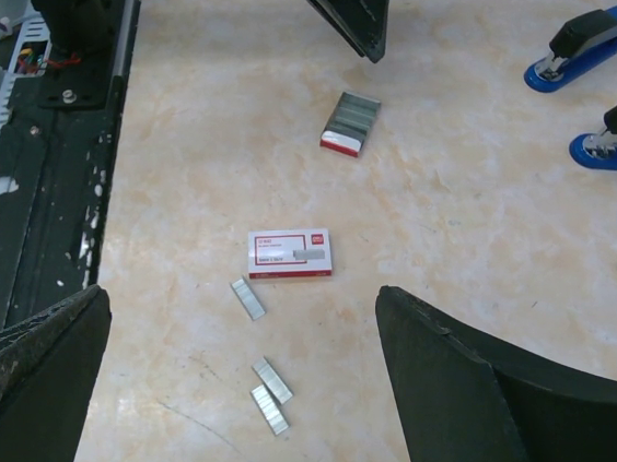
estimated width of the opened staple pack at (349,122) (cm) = 3.9
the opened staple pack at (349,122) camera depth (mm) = 460
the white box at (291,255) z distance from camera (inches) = 15.5
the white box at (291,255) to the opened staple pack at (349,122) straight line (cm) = 15.4
